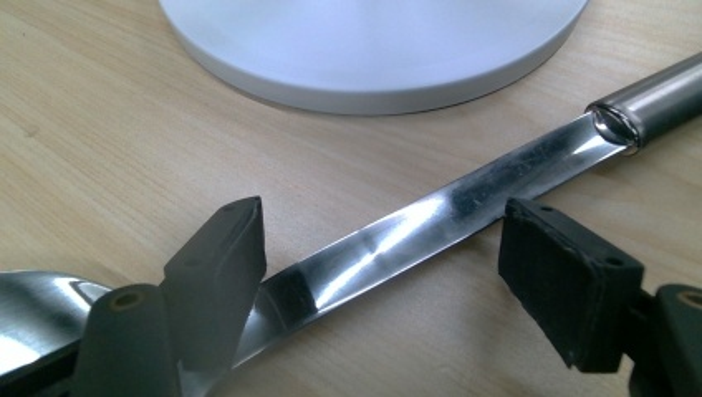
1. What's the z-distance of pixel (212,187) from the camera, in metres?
0.126
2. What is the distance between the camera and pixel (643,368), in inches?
2.4
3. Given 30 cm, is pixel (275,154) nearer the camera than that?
Yes
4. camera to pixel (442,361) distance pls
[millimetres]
99
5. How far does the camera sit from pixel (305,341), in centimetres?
10.3
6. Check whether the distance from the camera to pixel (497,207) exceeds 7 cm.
Yes
